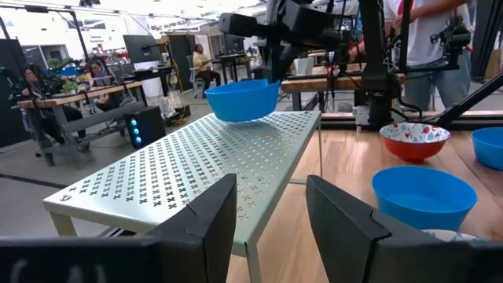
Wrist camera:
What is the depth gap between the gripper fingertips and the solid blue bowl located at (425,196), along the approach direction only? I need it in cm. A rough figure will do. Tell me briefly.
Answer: Around 24 cm to go.
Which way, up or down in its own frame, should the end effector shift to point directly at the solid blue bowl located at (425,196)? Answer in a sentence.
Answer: The gripper should go down.
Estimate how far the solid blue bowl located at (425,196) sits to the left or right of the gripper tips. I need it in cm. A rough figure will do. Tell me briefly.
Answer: 26 cm right or so.
